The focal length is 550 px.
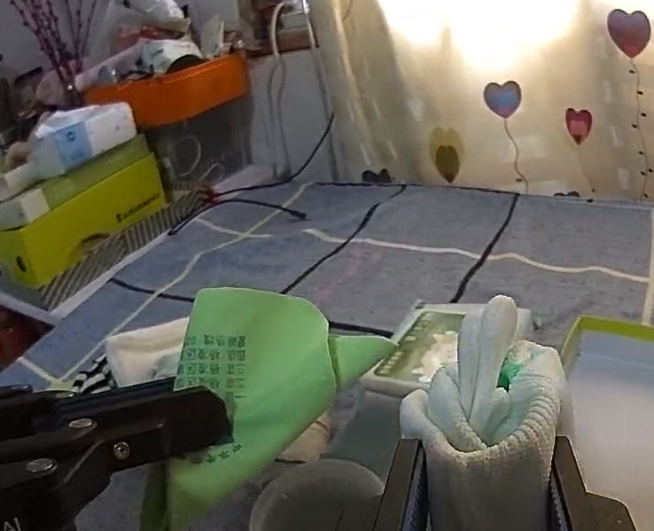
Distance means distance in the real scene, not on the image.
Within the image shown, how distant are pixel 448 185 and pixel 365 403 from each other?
0.484 m

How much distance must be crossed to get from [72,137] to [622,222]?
0.718 meters

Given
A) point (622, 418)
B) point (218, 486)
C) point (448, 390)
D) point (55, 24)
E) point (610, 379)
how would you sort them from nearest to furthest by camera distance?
point (448, 390) < point (218, 486) < point (622, 418) < point (610, 379) < point (55, 24)

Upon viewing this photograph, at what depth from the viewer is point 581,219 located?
1.806ft

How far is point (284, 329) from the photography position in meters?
0.182

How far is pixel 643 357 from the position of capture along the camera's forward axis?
1.101ft

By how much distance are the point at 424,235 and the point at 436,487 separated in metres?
0.499

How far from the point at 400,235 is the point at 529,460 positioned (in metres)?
0.512

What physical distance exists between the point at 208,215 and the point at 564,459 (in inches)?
28.41

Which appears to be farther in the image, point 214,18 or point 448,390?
point 214,18

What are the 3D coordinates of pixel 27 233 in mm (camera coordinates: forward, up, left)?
(669, 51, 417)

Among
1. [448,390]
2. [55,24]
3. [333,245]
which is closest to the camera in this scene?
[448,390]

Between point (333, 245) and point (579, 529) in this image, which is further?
point (333, 245)

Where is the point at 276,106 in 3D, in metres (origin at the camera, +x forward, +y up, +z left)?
(0.938, 0.277, 0.098)

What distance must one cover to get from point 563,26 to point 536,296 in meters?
0.381

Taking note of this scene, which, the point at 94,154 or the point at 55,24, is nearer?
the point at 94,154

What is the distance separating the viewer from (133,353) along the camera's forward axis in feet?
1.338

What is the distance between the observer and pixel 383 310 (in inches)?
18.60

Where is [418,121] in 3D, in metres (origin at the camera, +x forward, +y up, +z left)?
(0.718, 0.197, -0.118)

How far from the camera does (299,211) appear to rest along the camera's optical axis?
2.388 ft

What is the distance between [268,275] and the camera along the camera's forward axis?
57.8 centimetres

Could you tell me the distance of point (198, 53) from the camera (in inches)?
33.68

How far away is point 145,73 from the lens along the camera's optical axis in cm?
81.4
